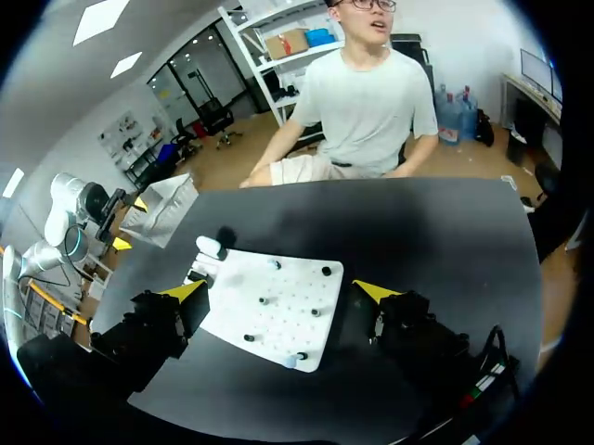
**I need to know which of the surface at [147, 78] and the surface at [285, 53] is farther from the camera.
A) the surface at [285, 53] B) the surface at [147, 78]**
B

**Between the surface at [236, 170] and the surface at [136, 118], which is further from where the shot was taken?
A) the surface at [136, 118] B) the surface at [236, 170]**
A

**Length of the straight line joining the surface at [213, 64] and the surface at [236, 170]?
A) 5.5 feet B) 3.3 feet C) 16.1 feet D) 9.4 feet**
D

